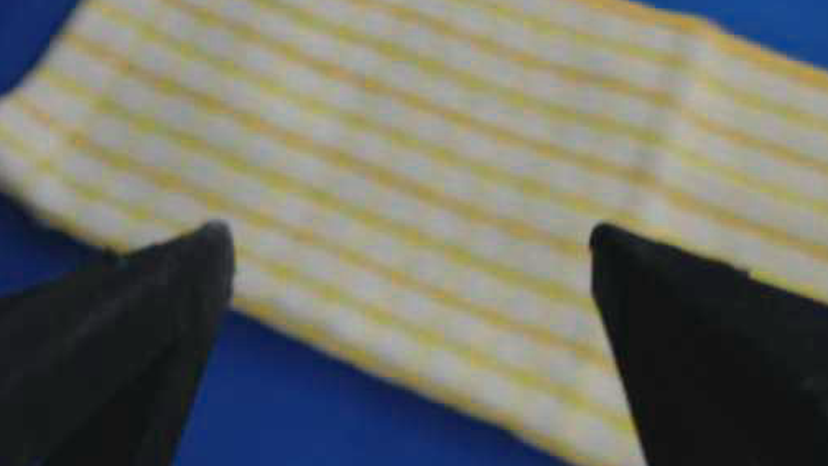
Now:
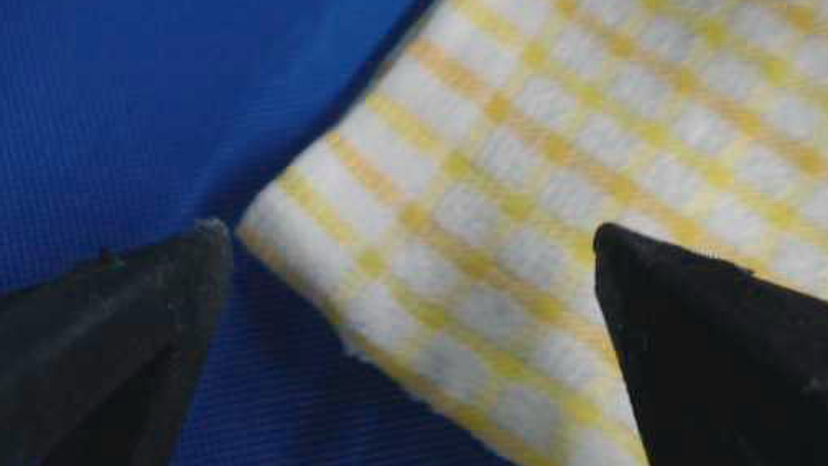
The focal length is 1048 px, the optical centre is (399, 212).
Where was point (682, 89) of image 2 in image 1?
[245, 38]
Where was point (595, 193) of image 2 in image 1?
[192, 108]
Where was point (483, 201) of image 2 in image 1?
[119, 123]
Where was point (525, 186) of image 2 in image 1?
[147, 110]
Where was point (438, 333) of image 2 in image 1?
[95, 204]
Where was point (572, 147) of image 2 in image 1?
[176, 82]
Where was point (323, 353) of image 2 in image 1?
[23, 229]
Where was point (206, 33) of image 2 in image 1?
out of view
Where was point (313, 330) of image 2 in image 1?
[15, 217]
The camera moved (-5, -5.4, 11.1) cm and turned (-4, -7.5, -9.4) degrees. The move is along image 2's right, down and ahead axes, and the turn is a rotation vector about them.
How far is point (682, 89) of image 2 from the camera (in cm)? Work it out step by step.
In image 1: (245, 38)
Lens distortion: small
Corrected for the turn = (245, 38) rotated by (4, 7.5, 9.4) degrees = (418, -48)
Disparity in x = 418 - 682 = -264 px
Pixels from centre = 418 - 399 = 19 px
Depth = (focal length * move right - pixels from centre * move ahead) / disparity = (1048 * (-5) - 19 * 11.1) / (-264) = (-5240 - 210.9) / (-264) = -5450.9 / (-264) = 20.6 cm
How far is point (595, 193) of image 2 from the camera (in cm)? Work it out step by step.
In image 1: (192, 108)
Lens distortion: small
Corrected for the turn = (192, 108) rotated by (4, 7.5, 9.4) degrees = (355, 15)
Disparity in x = 355 - 595 = -240 px
Pixels from centre = 355 - 399 = -44 px
Depth = (focal length * move right - pixels from centre * move ahead) / disparity = (1048 * (-5) - (-44) * 11.1) / (-240) = (-5240 - (-488.4)) / (-240) = -4751.6 / (-240) = 19.8 cm
